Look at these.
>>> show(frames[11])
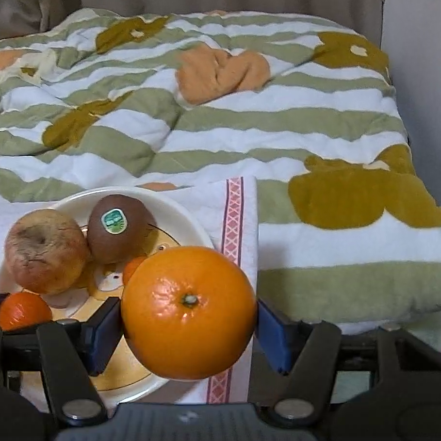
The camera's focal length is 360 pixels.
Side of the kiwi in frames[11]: left.
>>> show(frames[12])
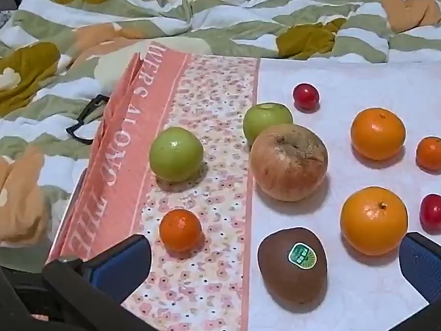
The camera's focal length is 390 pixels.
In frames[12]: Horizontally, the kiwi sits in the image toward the right.
